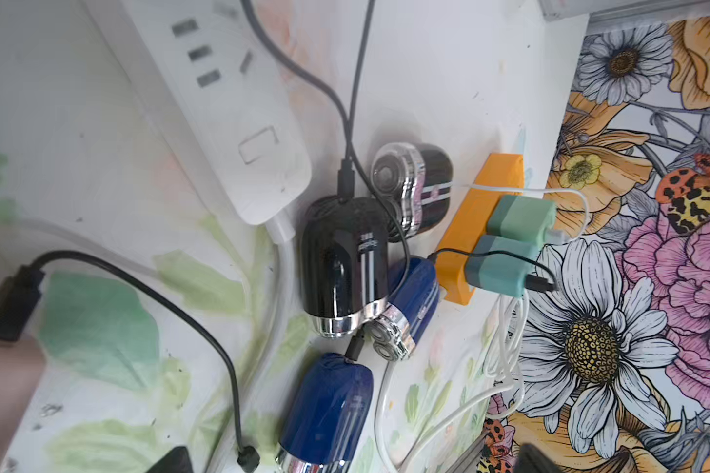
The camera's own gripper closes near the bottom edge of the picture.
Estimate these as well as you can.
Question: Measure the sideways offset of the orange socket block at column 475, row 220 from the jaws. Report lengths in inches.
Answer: 4.4 in right.

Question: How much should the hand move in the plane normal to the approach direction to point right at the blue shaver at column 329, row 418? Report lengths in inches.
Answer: 0.6 in left / 2.5 in down.

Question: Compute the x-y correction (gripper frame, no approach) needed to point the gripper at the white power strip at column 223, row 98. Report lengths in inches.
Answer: 1.7 in left / 3.5 in up.

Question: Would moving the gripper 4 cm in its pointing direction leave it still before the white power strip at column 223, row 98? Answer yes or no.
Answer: Yes.

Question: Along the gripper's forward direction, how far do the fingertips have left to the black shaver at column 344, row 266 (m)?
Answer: ~0.092 m.

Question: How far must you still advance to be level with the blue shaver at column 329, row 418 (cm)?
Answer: ~7.4 cm.

